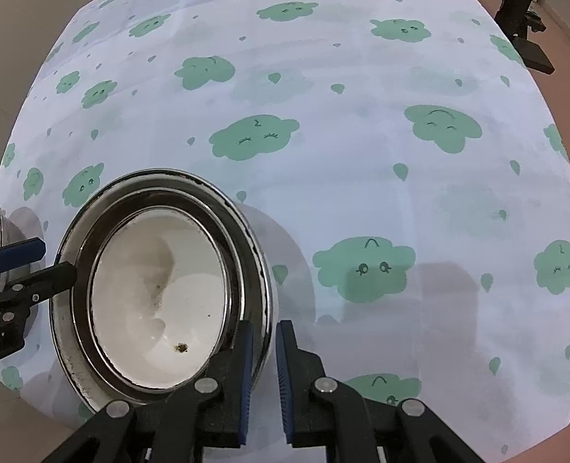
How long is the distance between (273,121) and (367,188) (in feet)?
0.305

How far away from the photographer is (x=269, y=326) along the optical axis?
11.9 cm

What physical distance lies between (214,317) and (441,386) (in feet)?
0.533

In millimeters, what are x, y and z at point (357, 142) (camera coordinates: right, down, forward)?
(56, -68, 206)

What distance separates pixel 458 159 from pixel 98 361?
29.5 centimetres

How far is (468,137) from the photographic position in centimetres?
19.2

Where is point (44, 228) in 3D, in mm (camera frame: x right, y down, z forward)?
(-278, -11, 246)

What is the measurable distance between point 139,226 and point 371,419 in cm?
15.5

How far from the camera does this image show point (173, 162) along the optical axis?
0.230 m

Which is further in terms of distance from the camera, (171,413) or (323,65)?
(323,65)

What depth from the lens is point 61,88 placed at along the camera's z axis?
308 millimetres

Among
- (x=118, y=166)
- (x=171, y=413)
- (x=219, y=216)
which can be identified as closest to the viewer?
(x=171, y=413)

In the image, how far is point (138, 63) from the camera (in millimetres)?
275

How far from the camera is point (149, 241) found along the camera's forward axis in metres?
0.160

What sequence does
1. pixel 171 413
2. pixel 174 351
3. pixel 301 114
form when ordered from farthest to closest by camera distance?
pixel 301 114
pixel 174 351
pixel 171 413

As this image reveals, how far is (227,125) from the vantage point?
0.229 meters

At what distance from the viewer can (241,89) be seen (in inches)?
9.29

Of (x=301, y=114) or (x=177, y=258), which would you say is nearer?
(x=177, y=258)

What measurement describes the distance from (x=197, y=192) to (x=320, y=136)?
115 millimetres

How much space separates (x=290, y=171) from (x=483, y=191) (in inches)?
6.03

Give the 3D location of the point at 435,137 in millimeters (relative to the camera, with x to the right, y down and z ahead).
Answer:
(121, -76, 197)

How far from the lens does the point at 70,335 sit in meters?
0.139

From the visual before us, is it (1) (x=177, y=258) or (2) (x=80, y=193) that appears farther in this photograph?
(2) (x=80, y=193)
